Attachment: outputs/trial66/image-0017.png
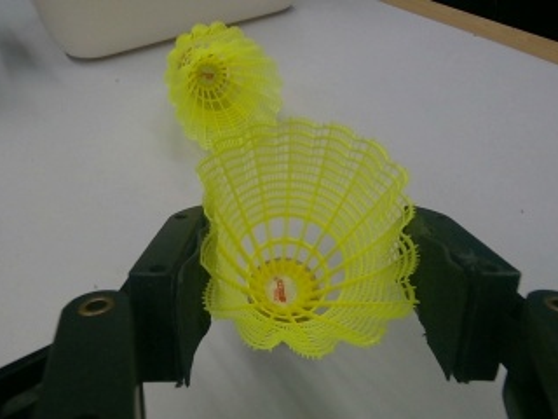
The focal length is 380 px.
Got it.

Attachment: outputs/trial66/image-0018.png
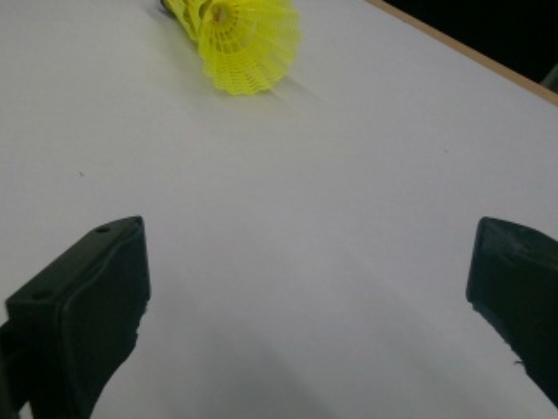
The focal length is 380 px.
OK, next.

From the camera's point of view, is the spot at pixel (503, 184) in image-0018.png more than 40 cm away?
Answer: Nope.
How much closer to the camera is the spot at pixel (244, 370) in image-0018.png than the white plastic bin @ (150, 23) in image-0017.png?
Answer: 19.6 cm.
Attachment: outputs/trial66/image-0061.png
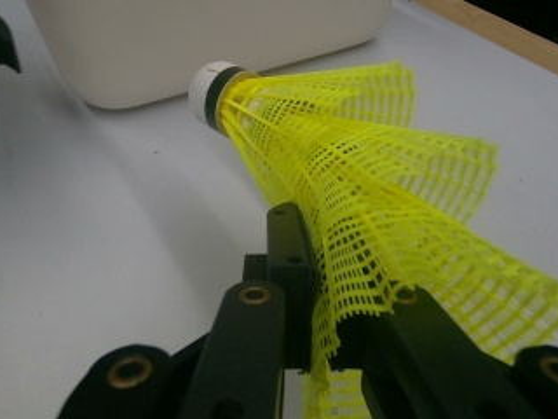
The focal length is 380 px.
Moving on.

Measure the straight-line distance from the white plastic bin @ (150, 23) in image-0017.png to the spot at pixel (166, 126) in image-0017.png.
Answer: 12.8 cm.
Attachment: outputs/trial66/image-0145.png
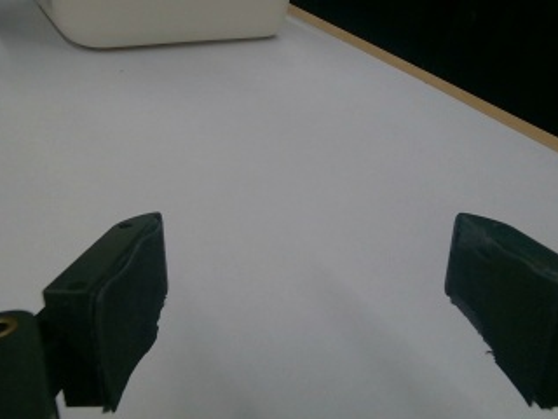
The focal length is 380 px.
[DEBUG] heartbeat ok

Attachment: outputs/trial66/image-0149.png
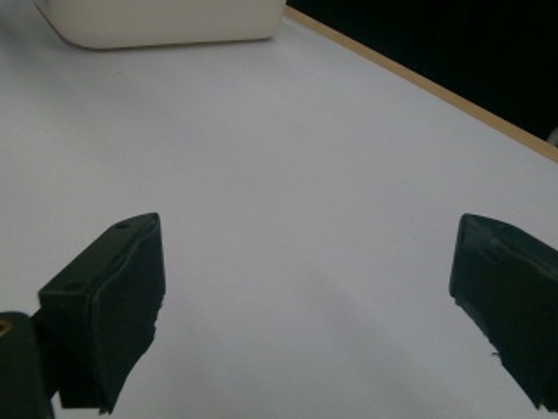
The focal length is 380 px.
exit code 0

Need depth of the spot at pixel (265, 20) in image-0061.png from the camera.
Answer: 23.3 cm.
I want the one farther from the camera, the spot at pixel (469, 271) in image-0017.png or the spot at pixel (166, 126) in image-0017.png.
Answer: The spot at pixel (166, 126) in image-0017.png.
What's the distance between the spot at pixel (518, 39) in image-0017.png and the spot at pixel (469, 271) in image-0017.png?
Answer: 42.0 cm.
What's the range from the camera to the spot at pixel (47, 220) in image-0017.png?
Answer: 19.7 cm.
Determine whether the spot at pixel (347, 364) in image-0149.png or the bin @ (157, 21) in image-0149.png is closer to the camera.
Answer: The spot at pixel (347, 364) in image-0149.png.
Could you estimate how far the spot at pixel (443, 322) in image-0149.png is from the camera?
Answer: 19.4 cm.
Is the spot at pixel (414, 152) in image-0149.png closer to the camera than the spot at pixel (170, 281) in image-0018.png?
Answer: Nope.
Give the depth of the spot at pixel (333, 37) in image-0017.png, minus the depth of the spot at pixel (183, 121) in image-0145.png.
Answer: 7.1 cm.
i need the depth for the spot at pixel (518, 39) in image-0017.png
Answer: 38.6 cm.
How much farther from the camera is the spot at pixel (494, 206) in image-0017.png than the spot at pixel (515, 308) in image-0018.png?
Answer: 12.0 cm.
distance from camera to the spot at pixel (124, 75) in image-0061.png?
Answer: 21.4 cm.
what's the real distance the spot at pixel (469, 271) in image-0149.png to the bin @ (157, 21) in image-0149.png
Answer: 35.8 cm.
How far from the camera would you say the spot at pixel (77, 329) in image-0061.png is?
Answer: 15.0 cm.
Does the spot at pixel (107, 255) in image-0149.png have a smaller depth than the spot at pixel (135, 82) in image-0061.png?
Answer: Yep.
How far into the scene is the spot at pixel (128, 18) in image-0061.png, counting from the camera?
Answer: 19.2 cm.
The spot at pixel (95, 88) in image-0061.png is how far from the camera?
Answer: 21.6 cm.
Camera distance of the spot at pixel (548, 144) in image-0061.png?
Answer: 23.9 cm.
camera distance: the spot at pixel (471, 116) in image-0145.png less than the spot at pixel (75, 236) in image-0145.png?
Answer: Nope.
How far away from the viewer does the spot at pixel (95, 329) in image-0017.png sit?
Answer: 6.0 cm.
